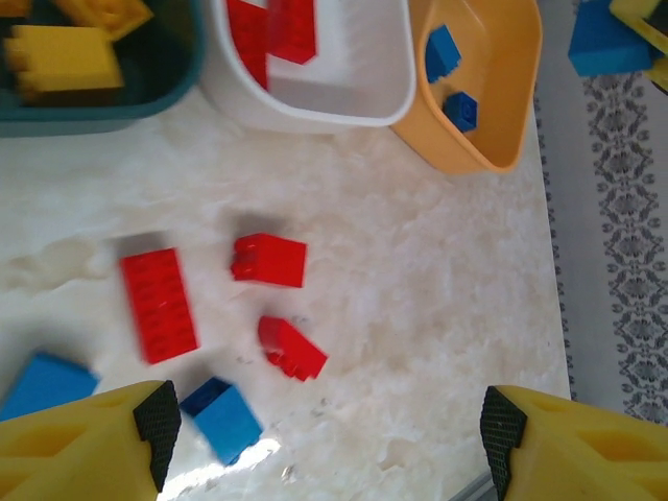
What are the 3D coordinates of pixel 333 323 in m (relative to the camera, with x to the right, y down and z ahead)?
(0.005, 0.056, 0.337)

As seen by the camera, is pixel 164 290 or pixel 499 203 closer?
pixel 164 290

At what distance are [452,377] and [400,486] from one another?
0.119m

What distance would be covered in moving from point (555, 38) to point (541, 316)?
427 mm

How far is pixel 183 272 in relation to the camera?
0.266 metres

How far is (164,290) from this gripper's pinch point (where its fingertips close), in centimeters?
17.5

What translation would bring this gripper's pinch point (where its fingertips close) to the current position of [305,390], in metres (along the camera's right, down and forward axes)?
(-0.018, 0.071, 0.222)

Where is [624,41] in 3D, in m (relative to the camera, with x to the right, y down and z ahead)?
(0.163, -0.117, 0.223)

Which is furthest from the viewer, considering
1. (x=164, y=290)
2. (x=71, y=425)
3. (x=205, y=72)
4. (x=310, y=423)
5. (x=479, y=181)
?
(x=479, y=181)

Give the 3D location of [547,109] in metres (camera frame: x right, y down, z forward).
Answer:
(0.349, -0.229, 0.644)

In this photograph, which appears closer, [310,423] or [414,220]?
[310,423]

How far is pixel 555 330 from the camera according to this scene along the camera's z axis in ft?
1.869

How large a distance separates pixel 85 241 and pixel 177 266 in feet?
0.174

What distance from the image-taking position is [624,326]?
59.2 cm

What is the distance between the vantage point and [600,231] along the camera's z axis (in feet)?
1.982

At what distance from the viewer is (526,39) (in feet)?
1.529

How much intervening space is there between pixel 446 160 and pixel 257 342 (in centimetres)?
25.0

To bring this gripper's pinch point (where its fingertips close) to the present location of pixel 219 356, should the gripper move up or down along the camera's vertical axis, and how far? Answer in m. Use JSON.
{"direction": "down", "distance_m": 0.035}

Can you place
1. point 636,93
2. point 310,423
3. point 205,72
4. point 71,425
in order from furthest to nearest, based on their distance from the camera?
point 636,93 → point 310,423 → point 205,72 → point 71,425

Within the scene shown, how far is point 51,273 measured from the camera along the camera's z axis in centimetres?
22.3

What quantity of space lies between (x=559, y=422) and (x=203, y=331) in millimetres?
236

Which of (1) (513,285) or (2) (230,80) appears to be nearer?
(2) (230,80)

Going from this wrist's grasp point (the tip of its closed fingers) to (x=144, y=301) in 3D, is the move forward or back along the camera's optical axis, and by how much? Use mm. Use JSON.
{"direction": "forward", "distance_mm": 139}

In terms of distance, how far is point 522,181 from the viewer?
1.778ft

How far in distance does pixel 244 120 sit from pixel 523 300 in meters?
0.417

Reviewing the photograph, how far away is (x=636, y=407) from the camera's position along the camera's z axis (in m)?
0.591

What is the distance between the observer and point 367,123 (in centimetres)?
28.4
